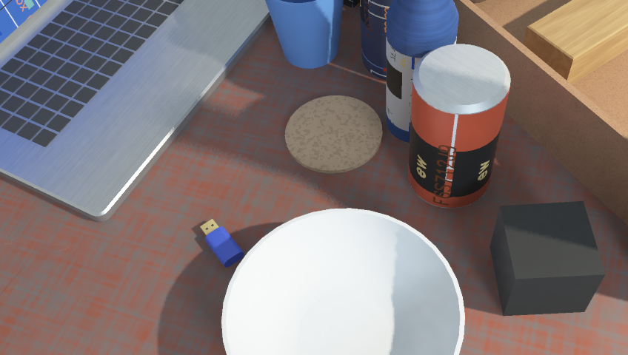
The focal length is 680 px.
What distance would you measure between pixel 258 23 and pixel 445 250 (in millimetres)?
304

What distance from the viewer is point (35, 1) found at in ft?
2.293

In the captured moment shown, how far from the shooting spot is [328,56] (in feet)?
2.107

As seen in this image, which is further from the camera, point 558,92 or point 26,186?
point 26,186

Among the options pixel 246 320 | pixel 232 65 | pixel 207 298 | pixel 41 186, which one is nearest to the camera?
pixel 246 320

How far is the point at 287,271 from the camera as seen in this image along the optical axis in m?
0.503

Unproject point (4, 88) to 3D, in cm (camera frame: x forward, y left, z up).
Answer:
(65.0, 29.8, 8.6)

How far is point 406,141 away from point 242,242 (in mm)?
167

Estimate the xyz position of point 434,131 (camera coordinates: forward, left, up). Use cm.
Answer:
(47.0, -8.4, 3.2)

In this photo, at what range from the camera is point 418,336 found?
1.548 ft

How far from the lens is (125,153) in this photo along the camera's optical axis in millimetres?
590

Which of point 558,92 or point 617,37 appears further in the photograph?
point 617,37

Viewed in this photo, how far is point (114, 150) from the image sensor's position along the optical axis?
1.945 ft

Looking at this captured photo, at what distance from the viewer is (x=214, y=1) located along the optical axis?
700mm

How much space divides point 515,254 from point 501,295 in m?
0.049

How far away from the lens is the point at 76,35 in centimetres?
68.6

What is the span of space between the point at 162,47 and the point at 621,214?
0.441 meters

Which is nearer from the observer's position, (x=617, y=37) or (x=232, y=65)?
(x=617, y=37)

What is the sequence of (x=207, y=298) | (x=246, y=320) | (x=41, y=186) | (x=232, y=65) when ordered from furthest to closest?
(x=232, y=65), (x=41, y=186), (x=207, y=298), (x=246, y=320)

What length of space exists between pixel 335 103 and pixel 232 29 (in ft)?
0.460

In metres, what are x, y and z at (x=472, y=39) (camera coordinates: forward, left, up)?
(0.588, -0.137, 0.120)

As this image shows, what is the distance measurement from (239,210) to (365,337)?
15.2 centimetres

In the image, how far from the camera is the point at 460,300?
1.472 ft
